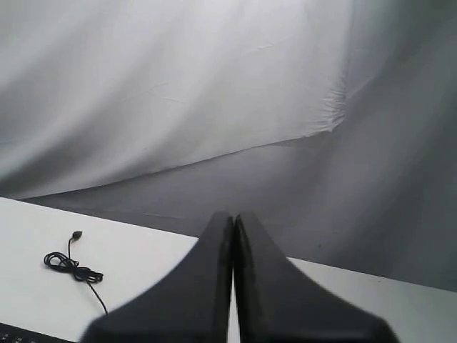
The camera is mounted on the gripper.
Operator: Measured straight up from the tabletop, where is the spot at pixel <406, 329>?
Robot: 0.0in.
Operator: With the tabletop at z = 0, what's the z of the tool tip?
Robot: 14.0in.
